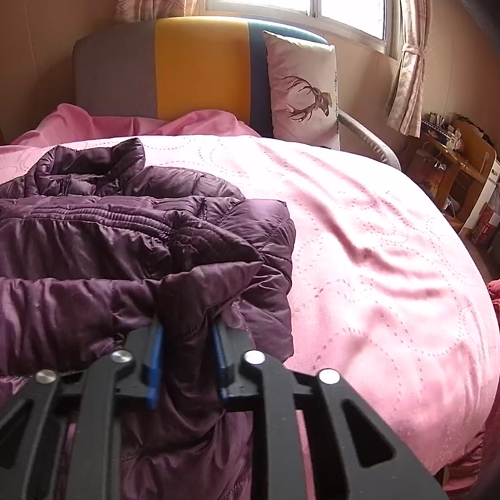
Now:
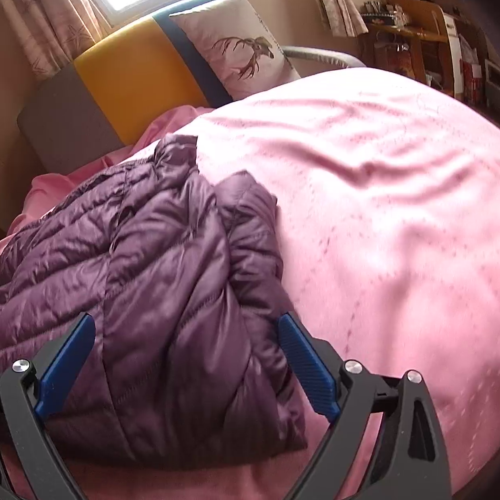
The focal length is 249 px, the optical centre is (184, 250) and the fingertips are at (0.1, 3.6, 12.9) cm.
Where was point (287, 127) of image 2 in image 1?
[320, 188]
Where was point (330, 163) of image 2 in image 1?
[341, 234]
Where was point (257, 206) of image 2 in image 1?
[288, 236]
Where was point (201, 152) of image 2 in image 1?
[243, 170]
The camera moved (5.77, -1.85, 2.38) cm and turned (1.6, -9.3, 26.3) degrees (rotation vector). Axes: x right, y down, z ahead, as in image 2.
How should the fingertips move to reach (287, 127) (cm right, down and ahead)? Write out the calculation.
Match in image 1: (320, 188)
Lens distortion: large, but it has little effect on this depth
Corrected for the turn = (320, 188) rotated by (-1.6, 9.3, -26.3) degrees = (329, 122)
Disparity in x = 329 − 287 = 42 px
Pixels from centre = 329 − 184 = 145 px
Depth = (focal length × move right − pixels from centre × move ahead) ÷ disparity = (249 × 5.77 − 145 × 2.38) ÷ 42 = (1436.73 − 345.1) ÷ 42 = 1091.63 ÷ 42 = 26.0 cm
Right of the camera ≈ 12.7 cm
Down from the camera ≈ -15.1 cm
From the fingertips = (right, down, depth) − fingertips = (12.7, -15.1, 26.0) − (0.1, 3.6, 12.9) = (12.6, -18.7, 13.1) cm
Is that point where the fingertips would close? no
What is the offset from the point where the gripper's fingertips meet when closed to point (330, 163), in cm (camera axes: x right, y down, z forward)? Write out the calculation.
Match in image 1: (341, 234)
Lens distortion: too large to triangulate
Estimated depth ≈ 19.8 cm
Right of the camera ≈ 14.0 cm
Down from the camera ≈ -8.4 cm
From the fingertips = (right, down, depth) − fingertips = (14.0, -8.4, 19.8) − (0.1, 3.6, 12.9) = (13.9, -12.0, 6.9) cm
Is that point where the fingertips would close? no
